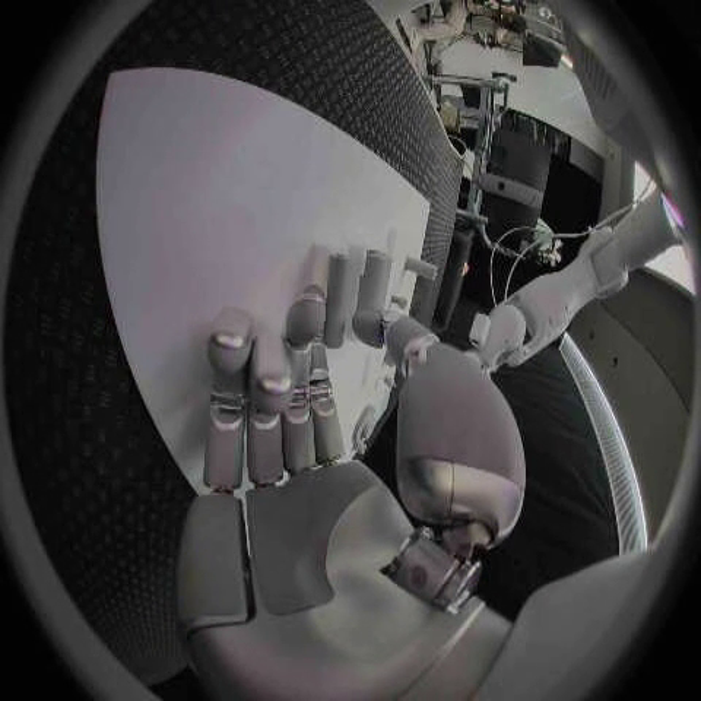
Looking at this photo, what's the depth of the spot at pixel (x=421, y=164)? 21.8 centimetres
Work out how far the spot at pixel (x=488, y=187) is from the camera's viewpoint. 72.4 centimetres
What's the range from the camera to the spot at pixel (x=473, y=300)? 219.4 centimetres
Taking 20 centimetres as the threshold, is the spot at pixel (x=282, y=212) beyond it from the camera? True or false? false
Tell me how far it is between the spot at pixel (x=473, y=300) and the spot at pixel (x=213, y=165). 278.0 centimetres
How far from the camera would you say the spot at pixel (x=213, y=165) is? 5.7 centimetres
